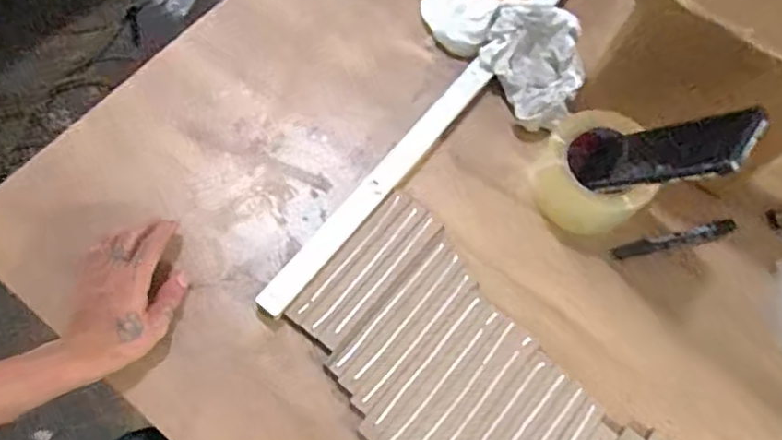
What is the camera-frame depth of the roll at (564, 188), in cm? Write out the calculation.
Edges: (529, 188), (660, 188)
Real span across the line of sight ≈ 13.2 cm
Span in the image = 660 - 529 = 131 px
Focal length ≈ 630 px
Depth = focal length × real span / span in the image = 630 × 13.2 / 131 = 63.5 cm
